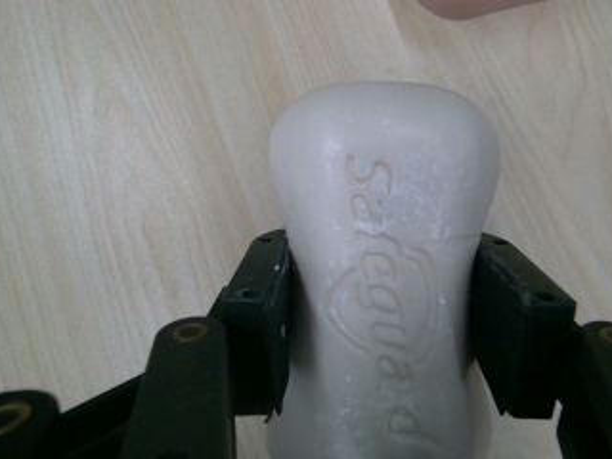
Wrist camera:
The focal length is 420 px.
> If you measured from the camera, would the white soap bar located at 381,259 or the point at 431,31 be closer?
the white soap bar located at 381,259
> Which sits further from the lens, the point at 580,224 or the point at 320,287?
the point at 580,224
> Report the depth difference of the point at 125,62 with respect to the point at 291,291. (Unit: mm)
85 millimeters
> What is the Euclidean distance between the point at 320,287 and the white soap bar located at 381,259, in mm?
12 millimeters
> Measure the point at 431,31 to the point at 125,62, straight line. (Unit: mm)
123 millimeters
> What's the camera's distance to the point at 108,377, in mm?
157 millimeters
> Please tell me the depth of the point at 79,192 as seen from the camera. (Unit: mm)
162 millimeters
